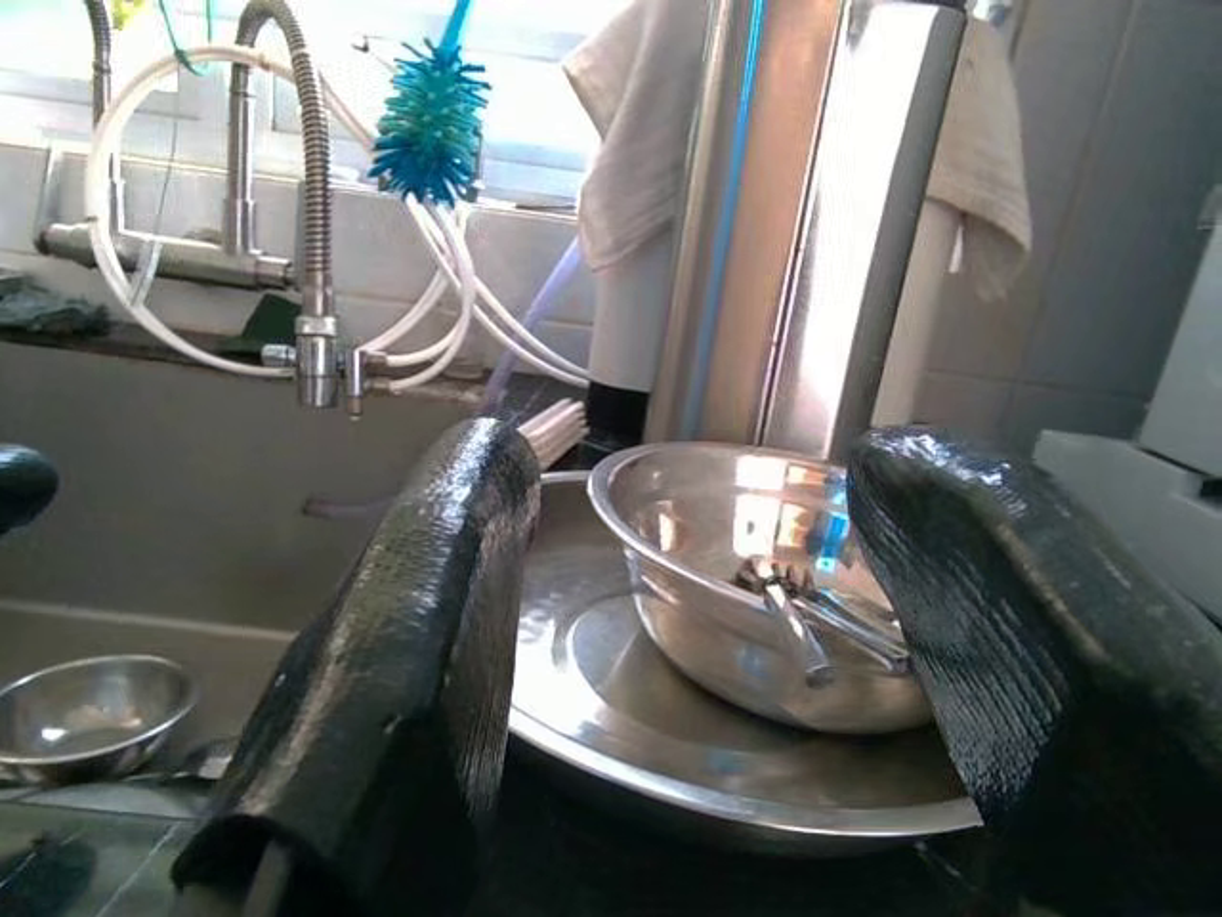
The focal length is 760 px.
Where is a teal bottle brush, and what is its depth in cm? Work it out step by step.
Location: (426, 148)
Opposite edges: (395, 93), (484, 106)
Span in the image = √((484 - 395)² + (106 - 93)²) = 90 px
Real span ≈ 4.9 cm
Distance = focal length × real span / span in the image = 760 × 4.9 / 90 = 41.4 cm
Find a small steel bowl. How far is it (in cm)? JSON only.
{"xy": [86, 717], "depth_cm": 46.7}
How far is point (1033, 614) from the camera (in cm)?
6.1
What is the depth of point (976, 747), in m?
0.071
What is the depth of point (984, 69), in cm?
39.8
